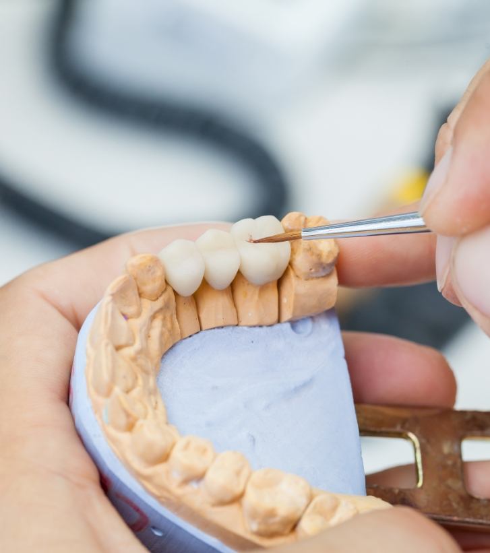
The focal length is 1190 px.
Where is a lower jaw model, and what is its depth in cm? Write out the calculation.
Pixel: (224, 393)
Opposite edges: (213, 232), (232, 549)
Apparent size = sqrt((232 - 213)^2 + (549 - 232)^2) = 318 px
True size ≈ 5.9 cm
Depth = focal length * true size / apparent size = 1190 * 5.9 / 318 = 22.1 cm
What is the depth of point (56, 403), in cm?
21.7
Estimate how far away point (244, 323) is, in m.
0.24
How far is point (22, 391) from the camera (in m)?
0.22
